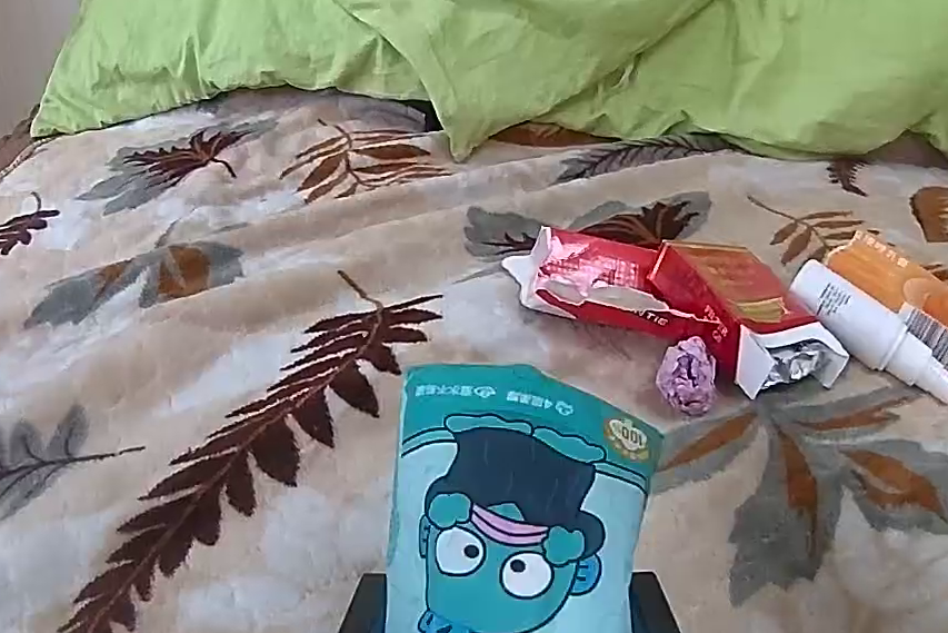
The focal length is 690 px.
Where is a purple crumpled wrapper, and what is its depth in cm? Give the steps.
Location: (688, 377)
Edges: (686, 339), (686, 414)
Size in pixels = 414 − 339 = 75 px
Actual size ≈ 3.0 cm
Distance = focal length × actual size ÷ size in pixels = 690 × 3.0 ÷ 75 = 27.6 cm
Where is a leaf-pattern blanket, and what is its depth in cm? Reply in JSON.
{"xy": [71, 455], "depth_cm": 23.4}
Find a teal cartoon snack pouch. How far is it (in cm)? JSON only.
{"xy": [516, 566], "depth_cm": 10.1}
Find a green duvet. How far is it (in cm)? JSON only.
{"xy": [571, 10], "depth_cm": 45.1}
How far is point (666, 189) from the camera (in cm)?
43.4
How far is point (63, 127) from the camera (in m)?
0.525
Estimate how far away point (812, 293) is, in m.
0.300
